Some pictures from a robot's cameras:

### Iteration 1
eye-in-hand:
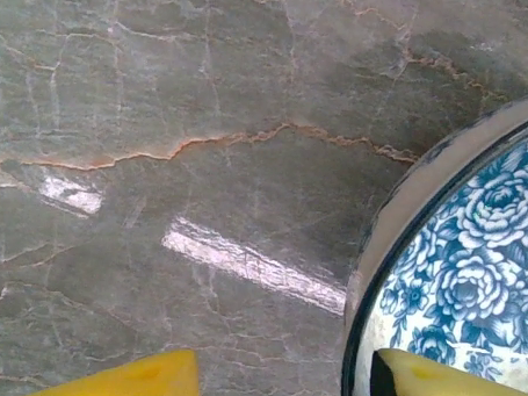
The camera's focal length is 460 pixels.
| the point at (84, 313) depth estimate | 5.6 inches |
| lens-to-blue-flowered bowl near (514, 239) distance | 5.3 inches |
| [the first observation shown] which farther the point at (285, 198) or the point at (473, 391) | the point at (285, 198) |

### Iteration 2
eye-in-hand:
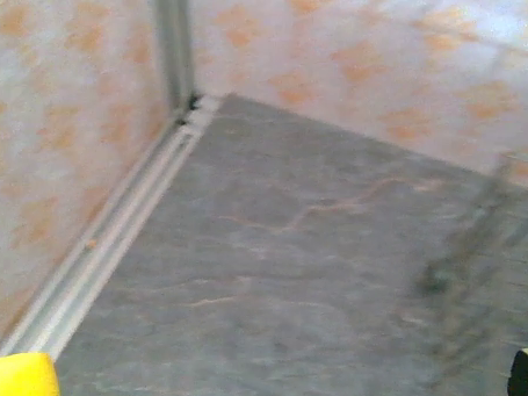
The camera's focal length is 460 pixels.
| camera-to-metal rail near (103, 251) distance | 18.6 inches |
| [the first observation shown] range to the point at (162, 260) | 5.4 inches |
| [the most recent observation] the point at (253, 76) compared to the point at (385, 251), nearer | the point at (385, 251) |
